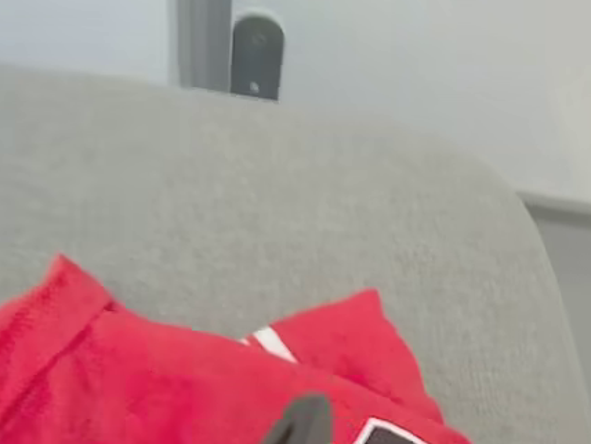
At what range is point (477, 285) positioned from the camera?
34.2cm

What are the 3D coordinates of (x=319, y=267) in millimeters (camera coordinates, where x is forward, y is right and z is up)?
(333, 12, -22)

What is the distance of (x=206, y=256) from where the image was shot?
327mm

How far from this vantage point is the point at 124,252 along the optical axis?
0.32 metres

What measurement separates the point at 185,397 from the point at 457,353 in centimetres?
13.4

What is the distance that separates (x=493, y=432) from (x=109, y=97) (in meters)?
0.26

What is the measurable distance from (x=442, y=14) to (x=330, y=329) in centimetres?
38.5

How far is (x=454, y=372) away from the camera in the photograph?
1.004 ft

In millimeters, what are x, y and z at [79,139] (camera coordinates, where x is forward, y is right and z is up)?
(362, -100, 38)

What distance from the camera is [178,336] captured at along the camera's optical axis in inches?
10.01

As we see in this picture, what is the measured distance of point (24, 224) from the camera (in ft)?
1.07

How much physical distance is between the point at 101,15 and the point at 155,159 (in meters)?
0.27

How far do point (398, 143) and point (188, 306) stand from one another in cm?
16.3

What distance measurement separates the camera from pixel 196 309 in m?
0.31

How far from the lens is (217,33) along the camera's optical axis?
621 mm

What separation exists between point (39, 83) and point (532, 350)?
28.2 centimetres

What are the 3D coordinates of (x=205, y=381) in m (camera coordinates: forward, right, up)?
(0.242, -0.030, -0.055)

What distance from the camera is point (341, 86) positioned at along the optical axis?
0.65 metres
